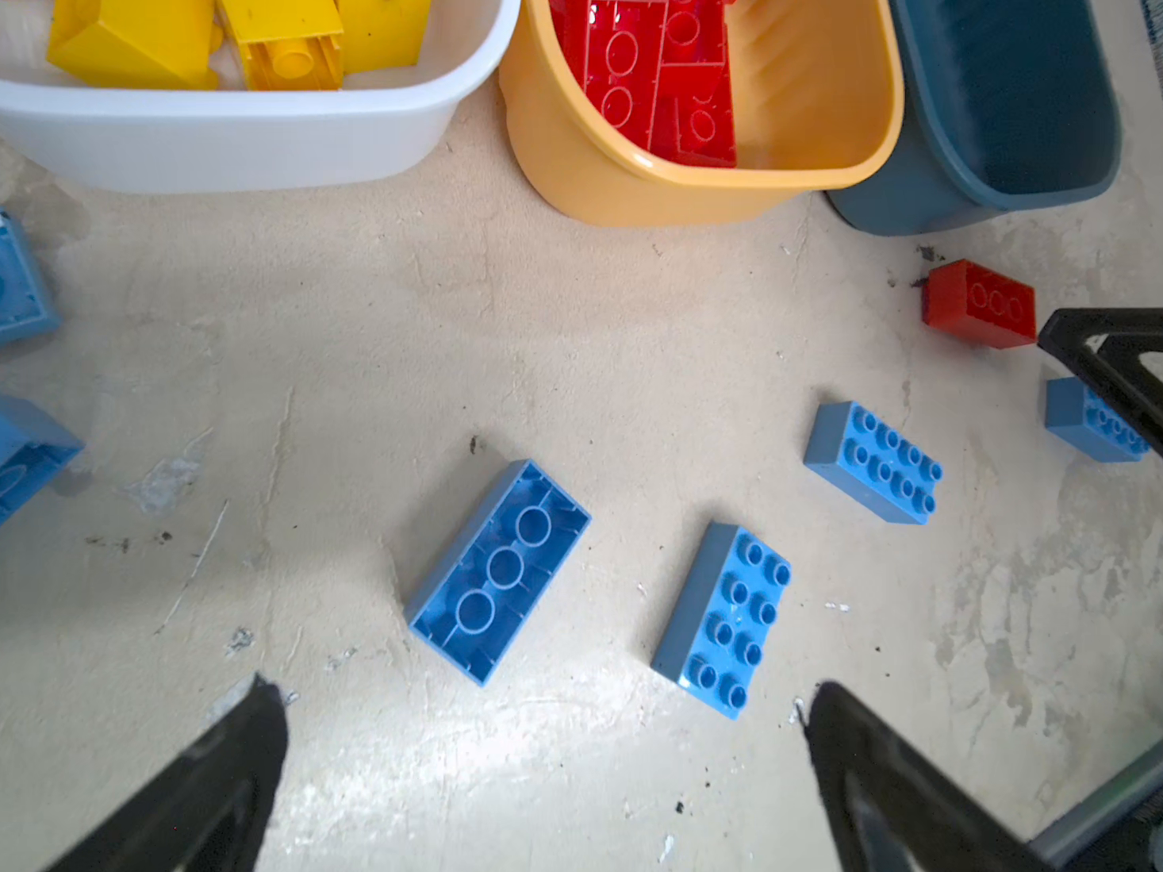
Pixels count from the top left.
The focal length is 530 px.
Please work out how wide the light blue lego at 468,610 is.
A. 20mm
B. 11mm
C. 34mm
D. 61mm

C

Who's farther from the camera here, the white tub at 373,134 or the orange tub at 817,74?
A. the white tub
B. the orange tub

B

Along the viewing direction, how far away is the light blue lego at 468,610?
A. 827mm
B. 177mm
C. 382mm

B

